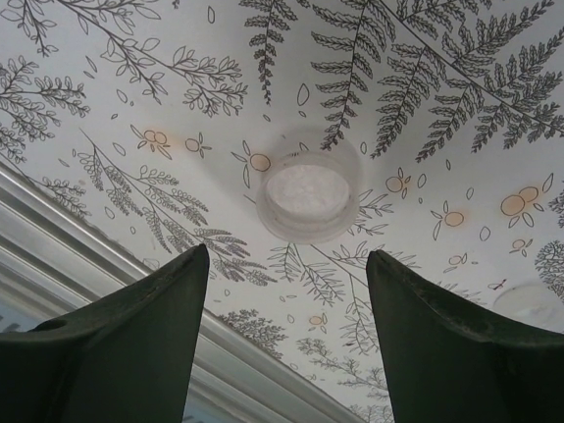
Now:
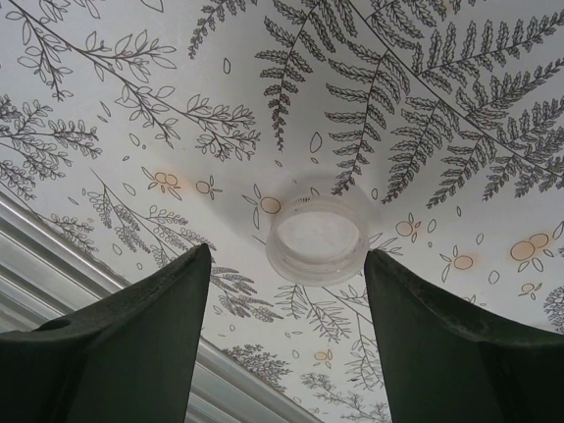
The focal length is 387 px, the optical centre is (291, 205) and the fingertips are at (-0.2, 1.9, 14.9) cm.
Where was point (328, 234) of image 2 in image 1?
[318, 191]
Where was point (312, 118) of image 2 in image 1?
[298, 68]
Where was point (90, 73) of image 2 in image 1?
[74, 25]
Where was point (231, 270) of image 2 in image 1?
[224, 232]
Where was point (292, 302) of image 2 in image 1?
[285, 265]
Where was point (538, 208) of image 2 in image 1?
[527, 160]
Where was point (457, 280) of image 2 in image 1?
[448, 238]
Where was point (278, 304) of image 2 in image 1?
[271, 267]
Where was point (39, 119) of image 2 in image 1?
[25, 76]
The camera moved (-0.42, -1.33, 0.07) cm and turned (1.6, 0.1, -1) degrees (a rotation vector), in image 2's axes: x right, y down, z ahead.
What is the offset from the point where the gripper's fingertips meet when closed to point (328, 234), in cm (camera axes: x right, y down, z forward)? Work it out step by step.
Same point in image 1: (318, 191)
Lens distortion: small
Corrected for the turn = (318, 191) rotated by (-1.6, -0.1, 1) degrees = (317, 202)
Disparity in y = 202 - 234 = -32 px
Pixels from centre = 202 - 205 = -3 px
Depth = (focal length * move down - pixels from centre * move ahead) / disparity = (387 * (-1.33) - (-3) * 0.07) / (-32) = (-514.71 - (-0.21)) / (-32) = -514.5 / (-32) = 16.1 cm
Right of the camera = (x - centre x) * depth / focal length = (328 - 291) * 16.1 / 387 = 1.5 cm
Down from the camera = (y - centre y) * depth / focal length = (234 - 205) * 16.1 / 387 = 1.2 cm
Offset = (right, down, depth) - fingertips = (1.5, 1.2, 16.1) - (-0.2, 1.9, 14.9) = (1.7, -0.7, 1.2) cm
Between the fingers? maybe
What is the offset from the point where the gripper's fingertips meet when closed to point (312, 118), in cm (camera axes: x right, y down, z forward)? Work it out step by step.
Same point in image 1: (298, 68)
Lens distortion: small
Corrected for the turn = (298, 68) rotated by (-1.6, -0.1, 1) degrees = (300, 80)
Disparity in y = 80 - 118 = -38 px
Pixels from centre = 80 - 205 = -125 px
Depth = (focal length * move down - pixels from centre * move ahead) / disparity = (387 * (-1.33) - (-125) * 0.07) / (-38) = (-514.71 - (-8.75)) / (-38) = -505.96 / (-38) = 13.3 cm
Right of the camera = (x - centre x) * depth / focal length = (312 - 291) * 13.3 / 387 = 0.7 cm
Down from the camera = (y - centre y) * depth / focal length = (118 - 205) * 13.3 / 387 = -3.0 cm
Offset = (right, down, depth) - fingertips = (0.7, -3.0, 13.3) - (-0.2, 1.9, 14.9) = (0.9, -4.9, -1.6) cm
Between the fingers? no
